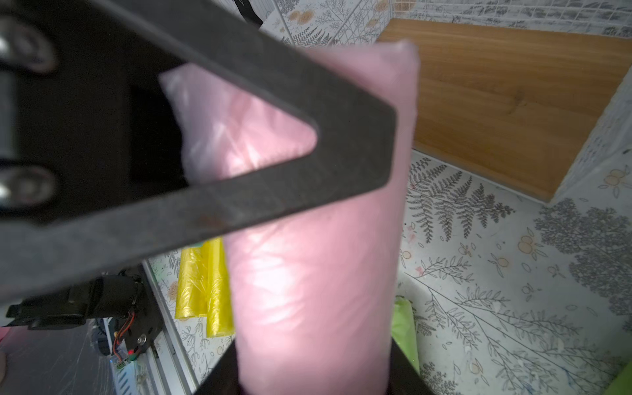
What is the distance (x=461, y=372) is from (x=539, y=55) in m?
0.336

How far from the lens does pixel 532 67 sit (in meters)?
0.257

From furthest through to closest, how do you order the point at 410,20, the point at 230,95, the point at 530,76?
the point at 410,20 → the point at 530,76 → the point at 230,95

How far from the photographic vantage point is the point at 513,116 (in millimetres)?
248

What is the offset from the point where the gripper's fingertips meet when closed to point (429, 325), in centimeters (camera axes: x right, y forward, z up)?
(11.8, 13.1, -7.1)

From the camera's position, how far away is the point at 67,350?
430 millimetres

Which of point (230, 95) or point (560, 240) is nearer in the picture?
point (230, 95)

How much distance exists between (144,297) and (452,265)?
0.475 meters

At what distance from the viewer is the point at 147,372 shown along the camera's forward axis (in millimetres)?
340

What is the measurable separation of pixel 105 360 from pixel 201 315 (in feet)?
0.814

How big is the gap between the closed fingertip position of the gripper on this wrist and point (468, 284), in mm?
207

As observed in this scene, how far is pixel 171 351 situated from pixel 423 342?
35.7 cm

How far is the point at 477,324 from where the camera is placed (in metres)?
0.212

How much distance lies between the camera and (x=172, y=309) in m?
0.366

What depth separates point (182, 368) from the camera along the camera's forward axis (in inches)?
12.57

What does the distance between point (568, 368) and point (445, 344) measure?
0.088 meters

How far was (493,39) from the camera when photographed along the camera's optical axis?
0.944 ft

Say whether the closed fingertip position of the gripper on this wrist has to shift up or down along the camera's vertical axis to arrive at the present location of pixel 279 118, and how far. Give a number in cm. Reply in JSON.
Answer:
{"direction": "up", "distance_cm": 6.7}

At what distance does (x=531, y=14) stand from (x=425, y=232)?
0.308 meters

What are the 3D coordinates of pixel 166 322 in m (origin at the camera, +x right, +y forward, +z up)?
(-0.241, 0.362, -0.190)

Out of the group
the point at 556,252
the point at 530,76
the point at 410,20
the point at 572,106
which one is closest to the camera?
the point at 556,252

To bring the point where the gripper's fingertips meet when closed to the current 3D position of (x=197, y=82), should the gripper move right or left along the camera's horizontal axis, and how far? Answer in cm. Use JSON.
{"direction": "left", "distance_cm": 2.6}

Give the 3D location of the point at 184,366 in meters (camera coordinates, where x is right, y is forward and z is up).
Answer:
(-0.186, 0.320, -0.228)

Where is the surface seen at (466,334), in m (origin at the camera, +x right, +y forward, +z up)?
(0.148, 0.213, -0.123)

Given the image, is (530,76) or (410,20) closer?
(530,76)

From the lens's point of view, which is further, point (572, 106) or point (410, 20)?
point (410, 20)

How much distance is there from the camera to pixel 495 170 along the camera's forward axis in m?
0.238
